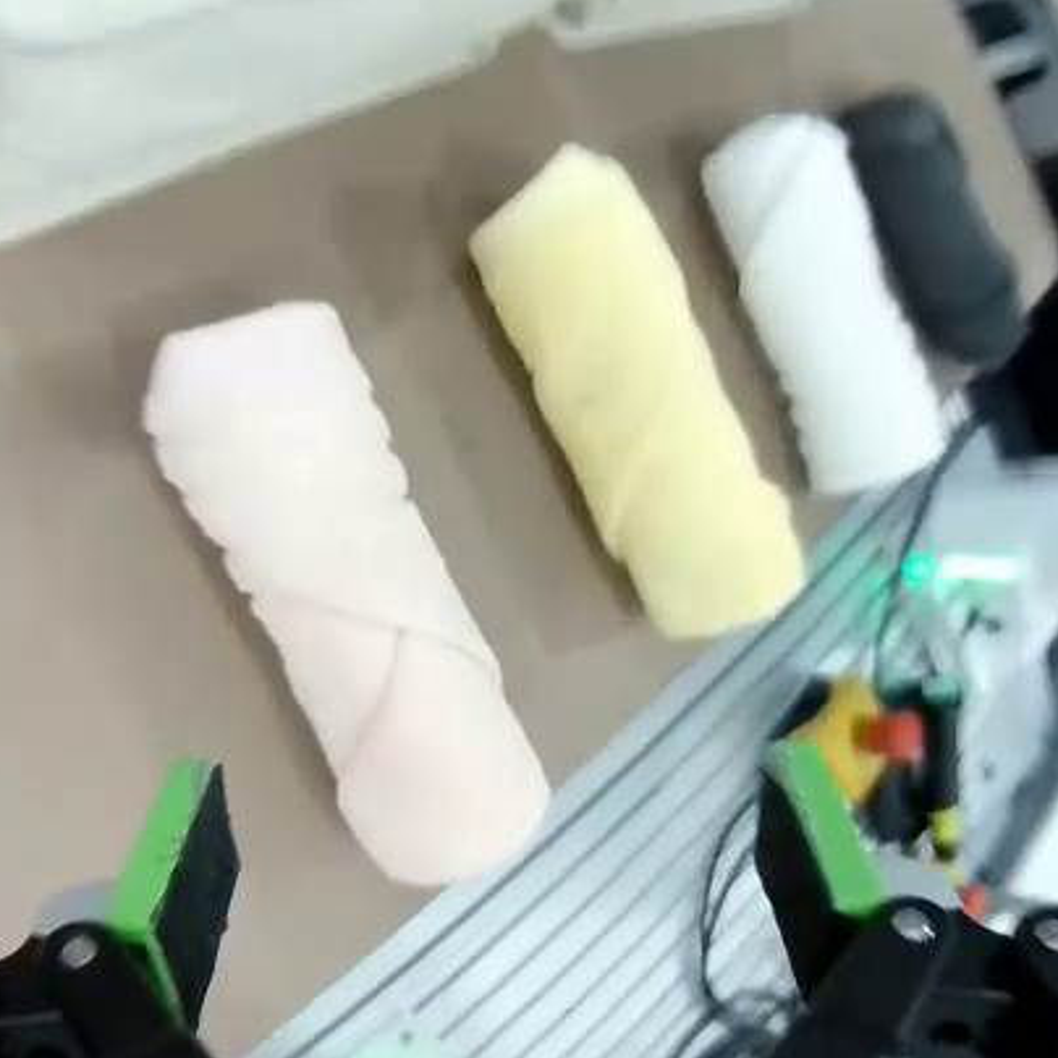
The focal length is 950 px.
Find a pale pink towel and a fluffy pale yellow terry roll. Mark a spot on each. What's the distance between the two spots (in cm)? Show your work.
Pale pink towel: at (268, 430), depth ≈ 29.7 cm
Fluffy pale yellow terry roll: at (582, 284), depth ≈ 38.0 cm
Gap across the image ≈ 12.8 cm
Depth gap = 38.0 - 29.7 = 8.3 cm
Straight-line distance = √(gap across the image² + depth gap²) = √(12.8² + 8.3²) = 15.3 cm
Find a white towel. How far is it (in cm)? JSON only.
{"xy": [781, 187], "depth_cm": 46.3}
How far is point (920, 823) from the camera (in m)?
0.783
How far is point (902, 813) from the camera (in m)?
0.775
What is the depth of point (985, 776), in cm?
89.7
